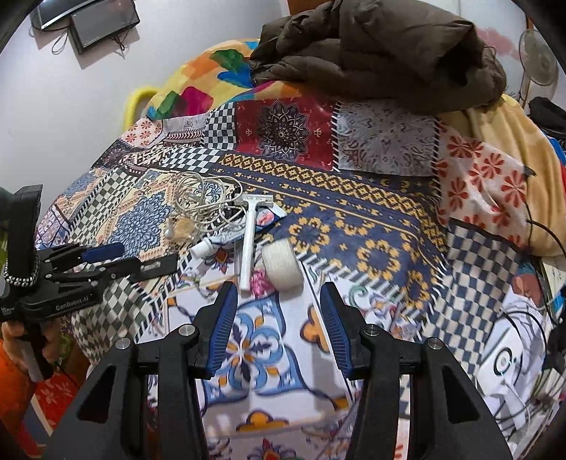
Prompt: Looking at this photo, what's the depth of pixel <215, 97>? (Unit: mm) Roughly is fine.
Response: ~497 mm

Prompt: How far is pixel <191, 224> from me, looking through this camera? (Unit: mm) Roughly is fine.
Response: ~249 mm

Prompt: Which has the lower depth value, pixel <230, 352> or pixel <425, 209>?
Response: pixel <230, 352>

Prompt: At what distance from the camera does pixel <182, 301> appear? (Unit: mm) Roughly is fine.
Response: ~195 mm

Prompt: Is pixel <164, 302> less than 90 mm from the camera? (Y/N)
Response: N

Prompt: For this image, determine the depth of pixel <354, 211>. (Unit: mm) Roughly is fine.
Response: ~222 mm

